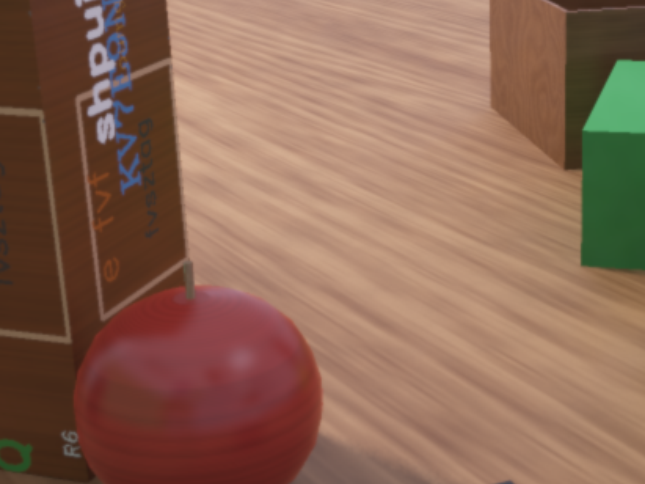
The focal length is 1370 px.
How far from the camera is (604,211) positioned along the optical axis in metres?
0.546

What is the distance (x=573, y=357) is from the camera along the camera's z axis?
1.552 ft

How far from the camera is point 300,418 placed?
367 mm

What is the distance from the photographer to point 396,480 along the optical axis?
0.400 m

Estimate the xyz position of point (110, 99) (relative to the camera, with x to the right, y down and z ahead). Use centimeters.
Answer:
(-6.1, -4.1, 40.2)

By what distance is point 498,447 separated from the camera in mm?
415

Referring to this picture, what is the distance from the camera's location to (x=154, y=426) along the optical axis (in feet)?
1.158

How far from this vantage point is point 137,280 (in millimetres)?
425

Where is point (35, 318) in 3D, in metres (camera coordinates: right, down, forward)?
(-0.081, 0.022, 0.396)

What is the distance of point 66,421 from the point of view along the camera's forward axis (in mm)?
404

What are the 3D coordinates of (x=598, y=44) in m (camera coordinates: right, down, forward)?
(0.137, -0.098, 0.669)

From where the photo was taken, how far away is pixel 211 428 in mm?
352
